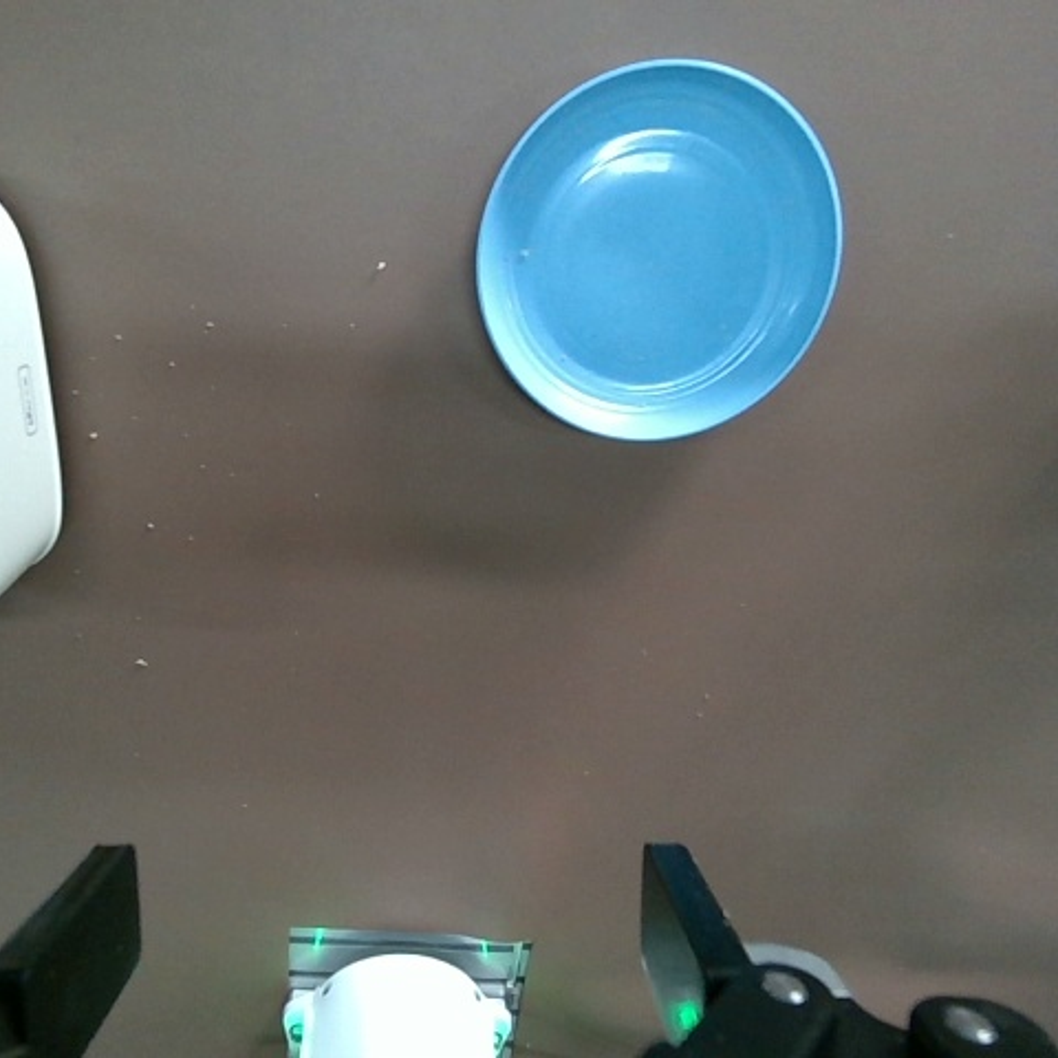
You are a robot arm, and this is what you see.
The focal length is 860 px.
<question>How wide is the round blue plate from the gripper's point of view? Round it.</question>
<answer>About 20 cm, judging by the image.</answer>
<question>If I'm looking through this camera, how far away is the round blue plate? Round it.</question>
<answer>Somewhere near 48 cm.</answer>
